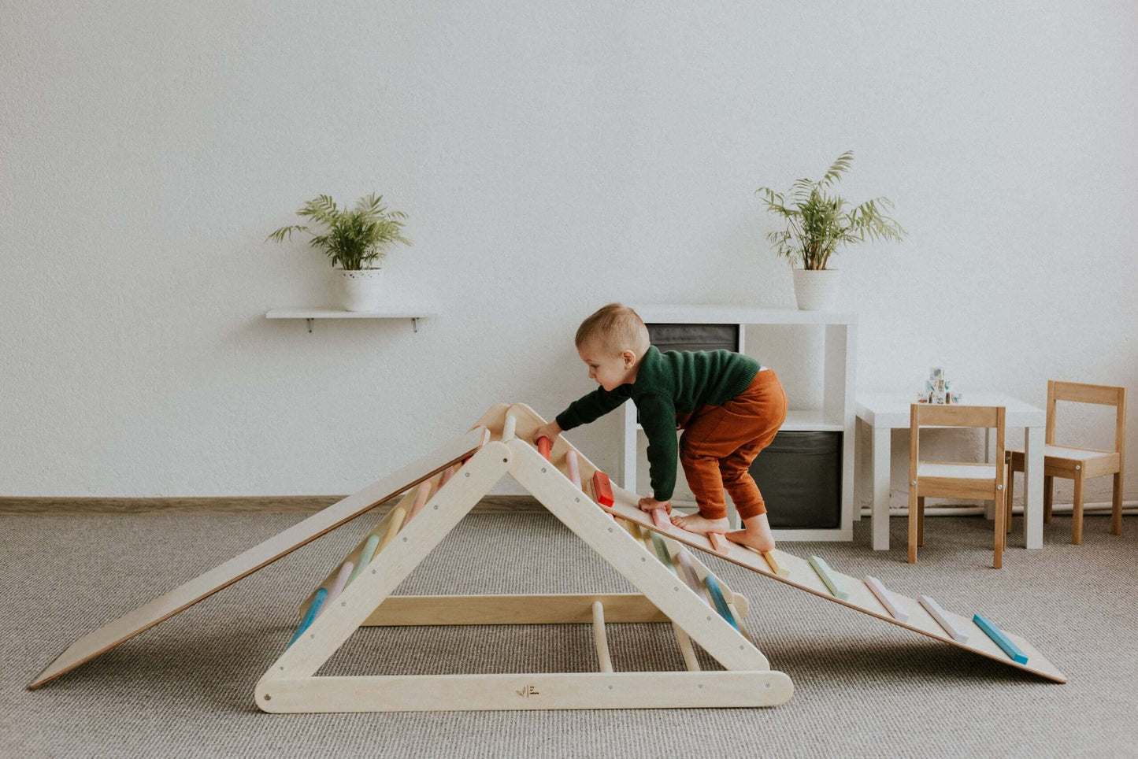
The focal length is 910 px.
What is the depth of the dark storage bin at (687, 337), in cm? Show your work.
Edges: (650, 337), (739, 337)
Real size ≈ 32.0 cm
Size in pixels = 739 - 650 = 89 px
Distance from the camera = focal length · real size / size in pixels = 910 · 32.0 / 89 = 327.2 cm
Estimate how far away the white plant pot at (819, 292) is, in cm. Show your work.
Edges: (794, 288), (838, 288)
Real size ≈ 16.5 cm
Size in pixels = 838 - 794 = 44 px
Distance from the camera = focal length · real size / size in pixels = 910 · 16.5 / 44 = 341.2 cm
